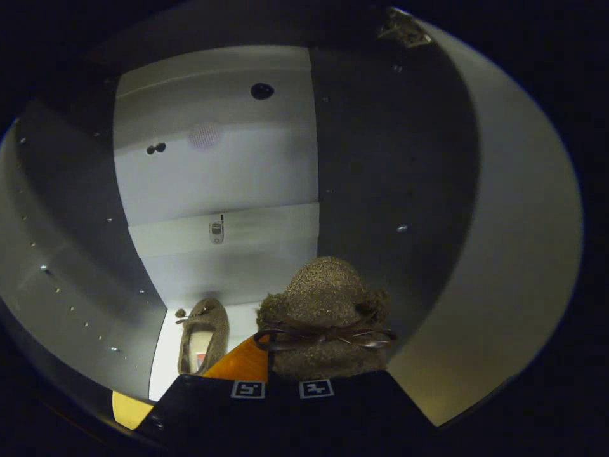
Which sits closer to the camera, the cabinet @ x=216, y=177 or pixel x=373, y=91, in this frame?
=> Pixel x=373, y=91 sits closer.
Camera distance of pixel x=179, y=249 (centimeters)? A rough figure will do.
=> 31 centimeters or so.
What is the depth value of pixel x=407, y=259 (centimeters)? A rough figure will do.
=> Close to 16 centimeters.
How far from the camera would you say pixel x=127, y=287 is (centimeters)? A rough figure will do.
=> About 23 centimeters.
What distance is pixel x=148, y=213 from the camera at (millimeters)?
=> Looks like 271 millimeters.
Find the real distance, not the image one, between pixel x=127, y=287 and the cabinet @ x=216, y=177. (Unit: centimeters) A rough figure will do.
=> My estimate is 25 centimeters.
